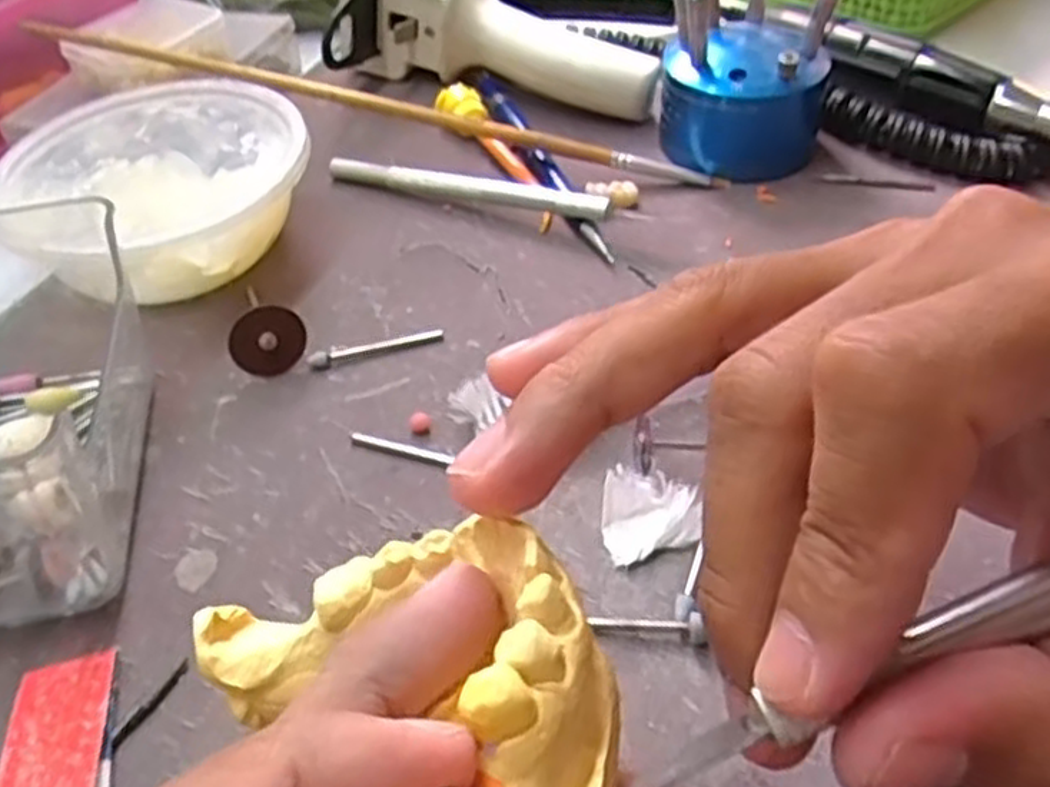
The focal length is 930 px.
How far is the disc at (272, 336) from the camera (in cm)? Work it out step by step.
Opposite edges: (227, 342), (307, 341)
True span ~ 2.4 cm
Span in the image = sqrt((307 - 227)**2 + (342 - 341)**2) = 80 px
Depth = focal length * true span / span in the image = 930 * 2.4 / 80 = 27.9 cm
